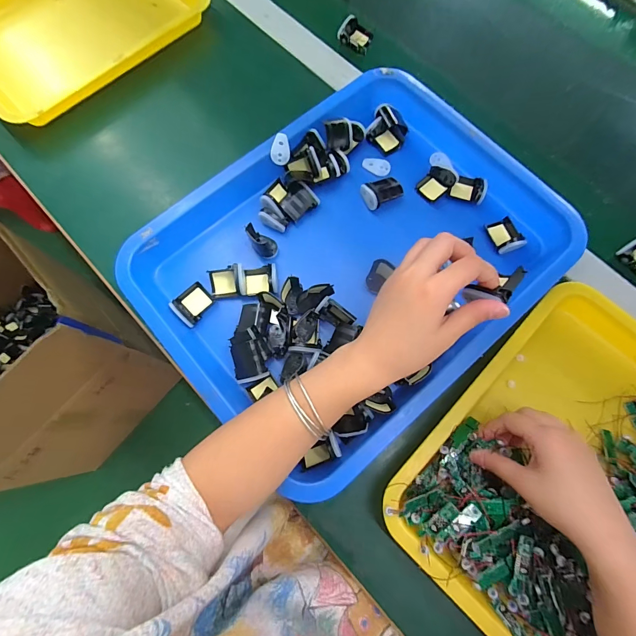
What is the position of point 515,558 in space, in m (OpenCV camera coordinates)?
(0.171, 0.209, 0.302)

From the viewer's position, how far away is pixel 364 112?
1.493 feet

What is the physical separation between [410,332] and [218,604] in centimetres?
23.8

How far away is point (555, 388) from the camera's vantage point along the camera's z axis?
1.221 feet

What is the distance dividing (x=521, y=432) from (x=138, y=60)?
656 mm

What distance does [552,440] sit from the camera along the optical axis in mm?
281

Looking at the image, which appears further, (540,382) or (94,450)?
(94,450)

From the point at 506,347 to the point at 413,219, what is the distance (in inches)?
7.12

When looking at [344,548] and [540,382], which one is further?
[540,382]

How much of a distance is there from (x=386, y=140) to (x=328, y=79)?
147 millimetres

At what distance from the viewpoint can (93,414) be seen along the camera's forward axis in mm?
784

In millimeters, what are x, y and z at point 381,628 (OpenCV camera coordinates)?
(59, 292, 327)

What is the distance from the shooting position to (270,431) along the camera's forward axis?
10.82 inches

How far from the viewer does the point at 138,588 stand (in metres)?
0.206

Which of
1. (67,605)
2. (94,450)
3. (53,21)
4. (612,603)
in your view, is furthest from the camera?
(94,450)

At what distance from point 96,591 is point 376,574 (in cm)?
24.4

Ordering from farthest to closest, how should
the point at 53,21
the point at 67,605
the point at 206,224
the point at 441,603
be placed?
the point at 53,21 → the point at 206,224 → the point at 441,603 → the point at 67,605

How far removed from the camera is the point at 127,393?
32.93 inches

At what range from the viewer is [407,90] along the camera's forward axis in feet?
1.422

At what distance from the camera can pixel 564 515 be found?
0.862 ft

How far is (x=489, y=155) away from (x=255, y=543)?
0.479m

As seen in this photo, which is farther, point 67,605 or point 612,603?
point 612,603

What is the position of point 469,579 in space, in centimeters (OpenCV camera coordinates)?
(13.5, 23.4, 31.0)
